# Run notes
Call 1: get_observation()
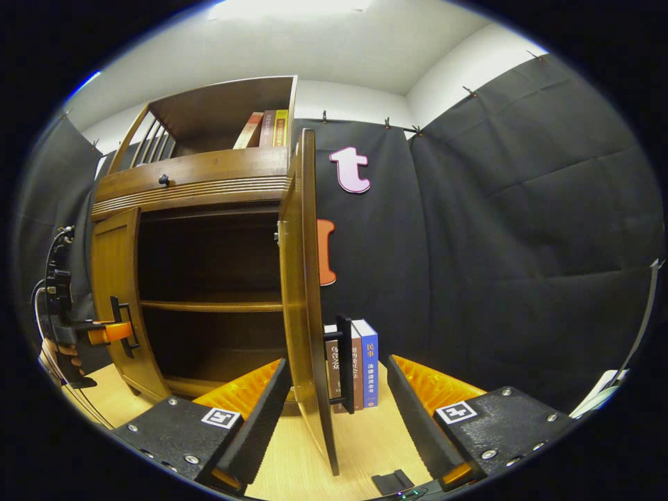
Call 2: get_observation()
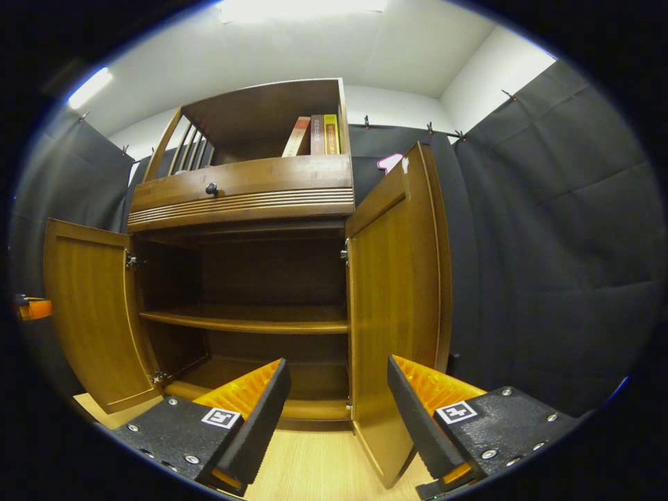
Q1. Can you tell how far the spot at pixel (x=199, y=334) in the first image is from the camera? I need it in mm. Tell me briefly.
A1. That's 777 millimeters.

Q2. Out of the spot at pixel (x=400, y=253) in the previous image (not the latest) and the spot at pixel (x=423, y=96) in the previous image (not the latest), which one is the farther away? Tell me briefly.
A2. The spot at pixel (x=423, y=96) in the previous image (not the latest), it's more distant.

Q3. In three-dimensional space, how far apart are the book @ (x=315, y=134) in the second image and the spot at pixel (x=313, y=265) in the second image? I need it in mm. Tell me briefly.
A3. Roughly 523 millimeters.

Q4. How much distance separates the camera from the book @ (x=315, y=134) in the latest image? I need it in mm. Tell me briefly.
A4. Maybe 644 millimeters.

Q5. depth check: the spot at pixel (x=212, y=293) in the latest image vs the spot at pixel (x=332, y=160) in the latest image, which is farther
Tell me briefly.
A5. The spot at pixel (x=212, y=293) in the latest image, by depth.

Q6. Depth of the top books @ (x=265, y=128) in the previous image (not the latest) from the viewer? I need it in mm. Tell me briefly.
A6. 639 millimeters or so.

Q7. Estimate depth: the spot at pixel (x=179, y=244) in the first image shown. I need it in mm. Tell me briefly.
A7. Around 753 millimeters.

